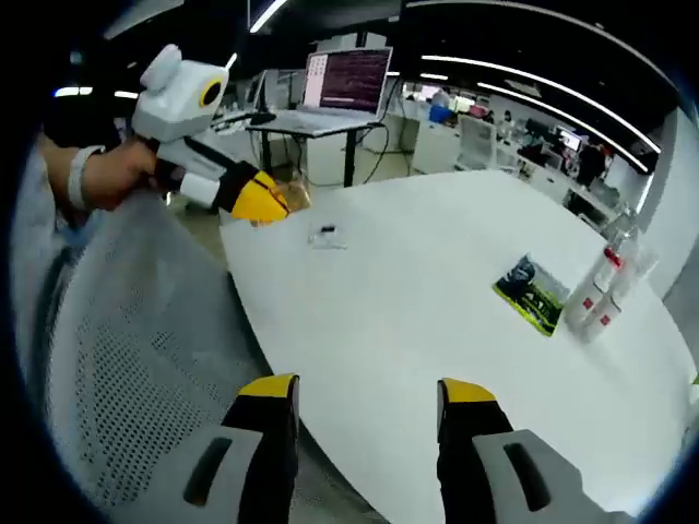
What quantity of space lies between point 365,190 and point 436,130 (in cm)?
249.5

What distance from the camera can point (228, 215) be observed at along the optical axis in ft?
5.066

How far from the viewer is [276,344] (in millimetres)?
212

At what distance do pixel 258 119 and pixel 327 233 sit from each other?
19.90 inches

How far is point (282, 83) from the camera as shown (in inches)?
139.36

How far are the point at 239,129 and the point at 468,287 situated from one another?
164.4 cm

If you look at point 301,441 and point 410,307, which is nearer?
point 301,441

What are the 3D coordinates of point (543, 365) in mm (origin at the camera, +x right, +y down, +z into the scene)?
(218, 112, 203)

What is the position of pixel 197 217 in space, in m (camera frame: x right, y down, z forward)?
(-1.544, -0.514, 1.679)

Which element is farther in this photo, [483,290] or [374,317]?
[483,290]

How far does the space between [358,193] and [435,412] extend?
0.426 metres

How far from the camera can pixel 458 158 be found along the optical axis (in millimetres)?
1835

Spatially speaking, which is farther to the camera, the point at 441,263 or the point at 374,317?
the point at 441,263

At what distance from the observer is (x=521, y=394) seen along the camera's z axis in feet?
0.586

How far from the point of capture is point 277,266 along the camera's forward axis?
29.1cm

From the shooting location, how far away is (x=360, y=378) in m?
0.196

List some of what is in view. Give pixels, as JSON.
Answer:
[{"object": "grey mesh chair", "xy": [131, 360]}]

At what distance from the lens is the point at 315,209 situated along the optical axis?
0.410m
